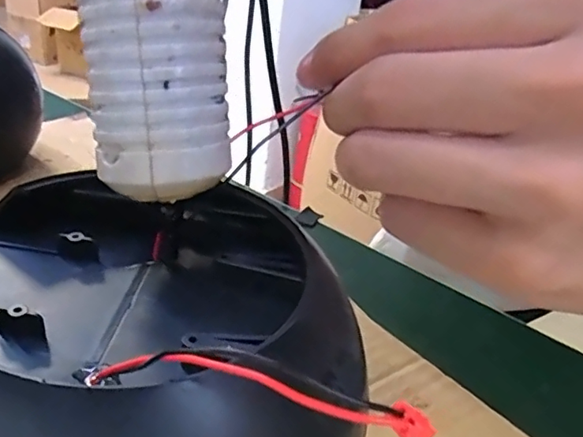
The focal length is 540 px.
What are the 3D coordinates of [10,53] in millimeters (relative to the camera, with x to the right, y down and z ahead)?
(-185, -109, 343)

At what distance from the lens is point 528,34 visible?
0.14 meters

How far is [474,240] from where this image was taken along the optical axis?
151 mm

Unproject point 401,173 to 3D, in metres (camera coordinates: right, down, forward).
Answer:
(0.028, -0.011, 0.154)

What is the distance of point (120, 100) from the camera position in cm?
13.5

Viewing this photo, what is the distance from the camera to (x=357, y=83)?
0.519 ft

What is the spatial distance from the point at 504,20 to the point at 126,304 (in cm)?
11.8

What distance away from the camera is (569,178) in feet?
0.45

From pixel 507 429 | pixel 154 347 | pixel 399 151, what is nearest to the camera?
pixel 154 347

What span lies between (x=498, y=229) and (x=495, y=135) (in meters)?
0.02

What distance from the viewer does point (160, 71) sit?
0.437 ft

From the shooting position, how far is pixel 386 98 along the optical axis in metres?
0.15

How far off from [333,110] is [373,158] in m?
0.03

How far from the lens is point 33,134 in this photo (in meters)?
0.37

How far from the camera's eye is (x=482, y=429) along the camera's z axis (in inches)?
8.59

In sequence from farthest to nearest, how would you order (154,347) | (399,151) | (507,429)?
(507,429)
(399,151)
(154,347)

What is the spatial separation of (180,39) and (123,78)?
0.02 meters

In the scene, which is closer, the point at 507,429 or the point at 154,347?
the point at 154,347

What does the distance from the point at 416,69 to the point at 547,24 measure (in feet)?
0.10

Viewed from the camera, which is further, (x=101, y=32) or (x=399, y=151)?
(x=399, y=151)

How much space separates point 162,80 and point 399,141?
0.06 meters

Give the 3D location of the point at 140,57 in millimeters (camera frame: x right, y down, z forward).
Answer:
(-37, -38, 131)

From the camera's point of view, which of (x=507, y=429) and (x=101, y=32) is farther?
(x=507, y=429)
